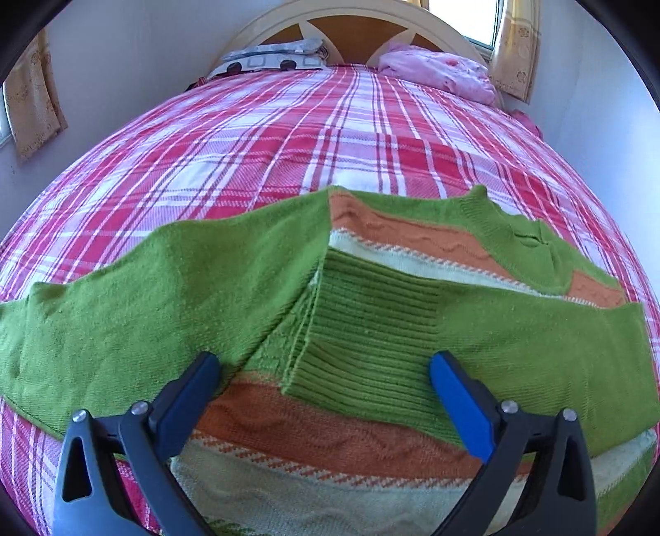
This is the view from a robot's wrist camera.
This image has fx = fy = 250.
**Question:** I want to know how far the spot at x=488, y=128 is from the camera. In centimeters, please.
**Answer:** In this image, the depth of the spot at x=488, y=128 is roughly 40.4 cm.

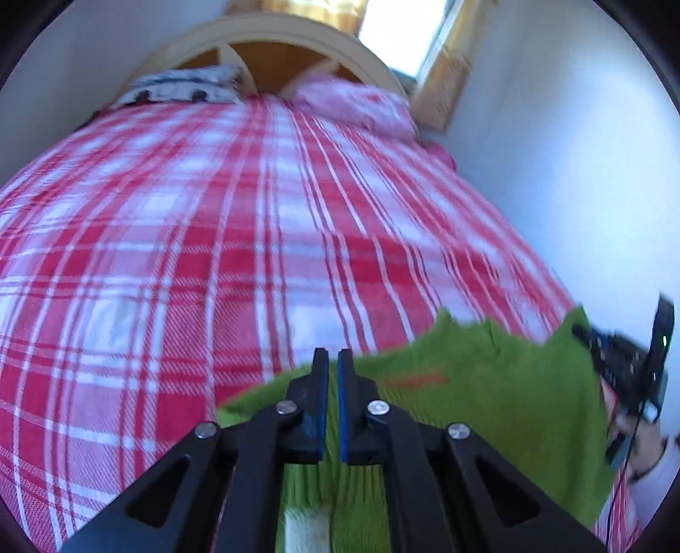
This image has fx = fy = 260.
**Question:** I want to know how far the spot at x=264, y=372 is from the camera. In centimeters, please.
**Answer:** In this image, the depth of the spot at x=264, y=372 is roughly 15.6 cm.

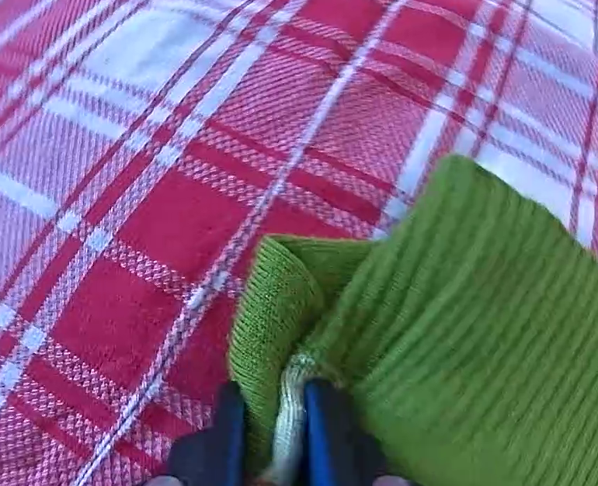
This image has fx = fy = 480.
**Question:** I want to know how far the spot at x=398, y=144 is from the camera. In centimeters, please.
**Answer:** In this image, the depth of the spot at x=398, y=144 is roughly 16.6 cm.

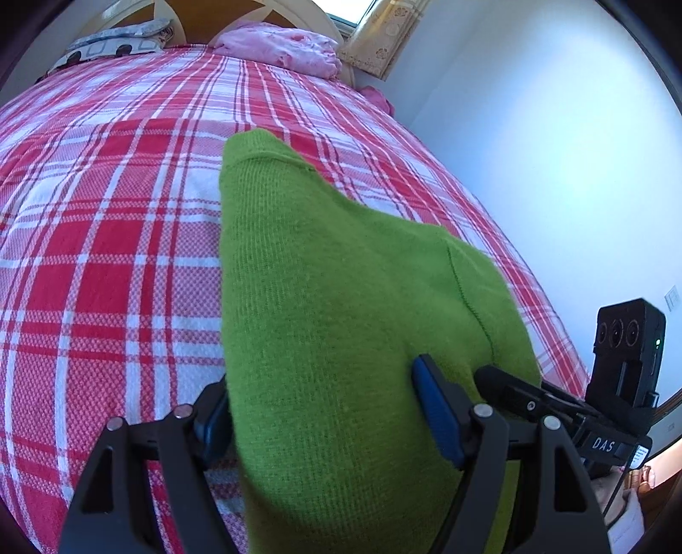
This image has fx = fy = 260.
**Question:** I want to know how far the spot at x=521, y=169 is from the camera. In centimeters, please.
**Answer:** In this image, the depth of the spot at x=521, y=169 is roughly 104.4 cm.

